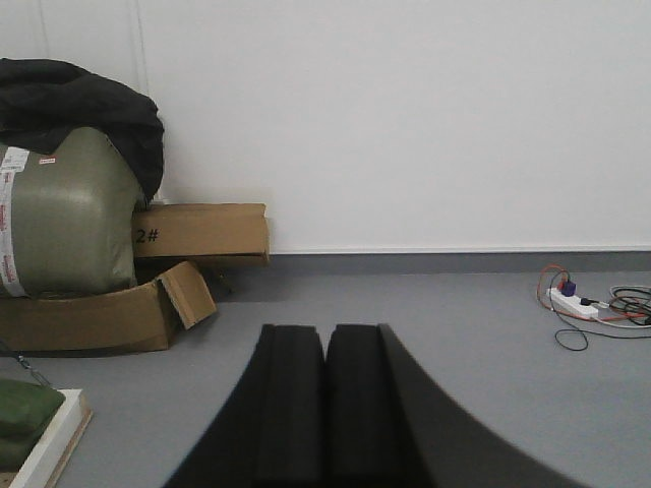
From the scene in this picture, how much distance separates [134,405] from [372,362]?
154.1 cm

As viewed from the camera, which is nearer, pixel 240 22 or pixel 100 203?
pixel 100 203

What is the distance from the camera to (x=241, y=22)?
6.076 feet

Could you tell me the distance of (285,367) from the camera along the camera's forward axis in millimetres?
101

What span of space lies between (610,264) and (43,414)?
2.23m

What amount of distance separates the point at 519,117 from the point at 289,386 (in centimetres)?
211.4

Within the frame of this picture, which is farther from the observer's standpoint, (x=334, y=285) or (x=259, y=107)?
(x=334, y=285)

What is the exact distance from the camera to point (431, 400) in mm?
89

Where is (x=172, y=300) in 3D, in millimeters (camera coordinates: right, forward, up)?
(-498, 1651, -241)

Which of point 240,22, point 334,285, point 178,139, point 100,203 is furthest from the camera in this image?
point 334,285

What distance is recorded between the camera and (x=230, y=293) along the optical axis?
2.09m

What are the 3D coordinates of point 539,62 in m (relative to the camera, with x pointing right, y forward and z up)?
(0.810, 1.931, 0.623)

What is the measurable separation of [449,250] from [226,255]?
97.7 cm

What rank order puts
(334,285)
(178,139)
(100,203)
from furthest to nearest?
(334,285) > (178,139) > (100,203)

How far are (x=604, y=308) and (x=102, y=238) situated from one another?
1826 mm

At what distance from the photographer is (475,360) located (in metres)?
1.66

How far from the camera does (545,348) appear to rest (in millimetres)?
1730

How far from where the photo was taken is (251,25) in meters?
1.86

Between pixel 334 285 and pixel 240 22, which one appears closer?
pixel 240 22

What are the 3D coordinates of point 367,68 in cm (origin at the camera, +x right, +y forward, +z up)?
(16.0, 192.2, 60.0)

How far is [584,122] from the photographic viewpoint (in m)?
2.02

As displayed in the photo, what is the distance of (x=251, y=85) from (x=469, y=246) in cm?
114.2

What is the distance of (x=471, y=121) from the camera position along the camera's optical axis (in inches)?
79.08
